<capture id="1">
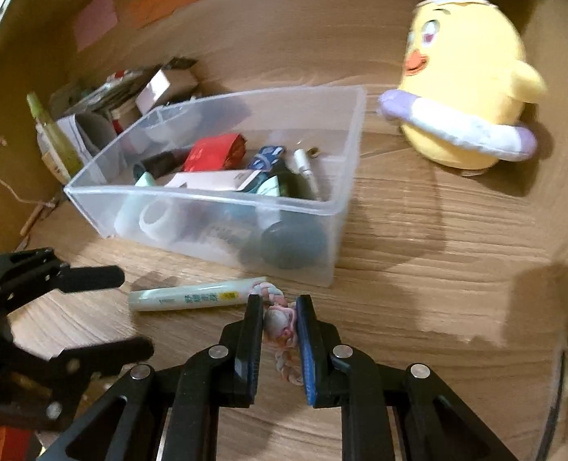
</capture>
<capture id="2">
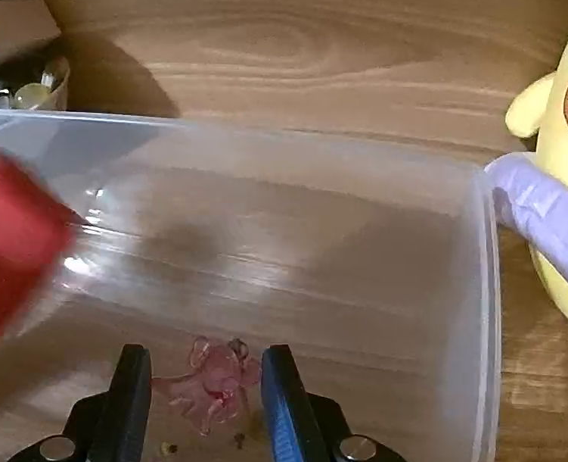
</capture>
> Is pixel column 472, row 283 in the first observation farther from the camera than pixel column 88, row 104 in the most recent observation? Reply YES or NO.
NO.
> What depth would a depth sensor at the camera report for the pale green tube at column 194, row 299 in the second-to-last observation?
15.2 cm.
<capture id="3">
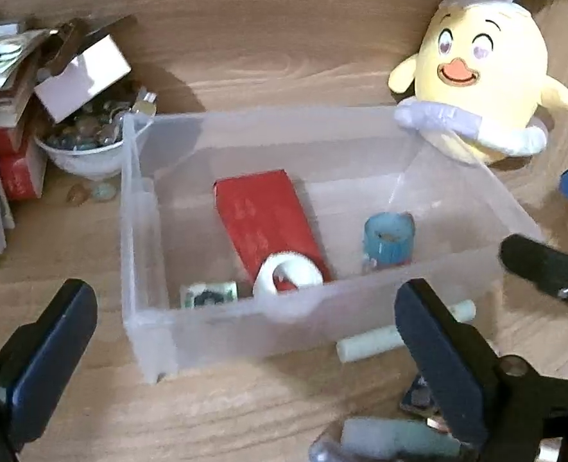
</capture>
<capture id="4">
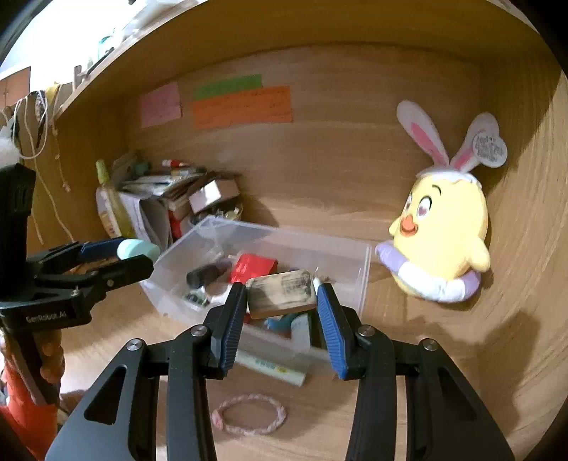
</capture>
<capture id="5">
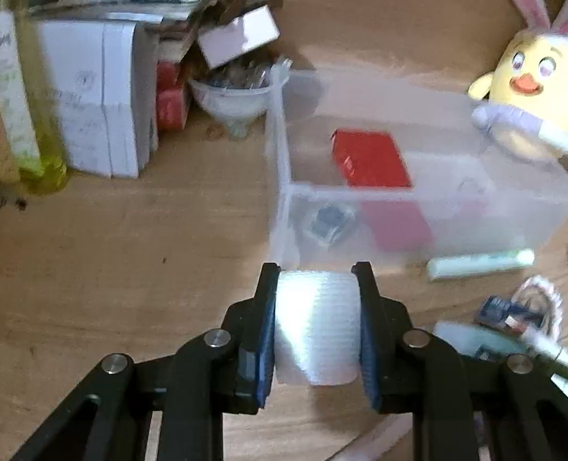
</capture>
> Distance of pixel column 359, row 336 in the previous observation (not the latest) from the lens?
7.4 cm.
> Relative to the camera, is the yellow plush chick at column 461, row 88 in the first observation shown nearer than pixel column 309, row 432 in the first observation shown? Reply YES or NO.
NO.
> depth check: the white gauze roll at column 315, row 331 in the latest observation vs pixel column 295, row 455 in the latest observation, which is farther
Pixel column 295, row 455 in the latest observation.
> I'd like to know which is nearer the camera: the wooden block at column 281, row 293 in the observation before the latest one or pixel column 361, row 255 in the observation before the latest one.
The wooden block at column 281, row 293 in the observation before the latest one.
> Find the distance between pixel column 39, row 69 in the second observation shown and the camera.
26.0 cm.
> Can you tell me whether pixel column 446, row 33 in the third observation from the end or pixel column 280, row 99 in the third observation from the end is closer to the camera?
Pixel column 446, row 33 in the third observation from the end.
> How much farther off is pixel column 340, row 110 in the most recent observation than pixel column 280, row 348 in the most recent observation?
21.0 cm.
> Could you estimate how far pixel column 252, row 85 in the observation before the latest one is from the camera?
30.9 cm.
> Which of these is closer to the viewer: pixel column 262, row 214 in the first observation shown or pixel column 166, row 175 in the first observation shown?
Pixel column 262, row 214 in the first observation shown.
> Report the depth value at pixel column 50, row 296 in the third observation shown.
23.1 cm.
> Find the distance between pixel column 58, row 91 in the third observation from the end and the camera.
24.3 cm.
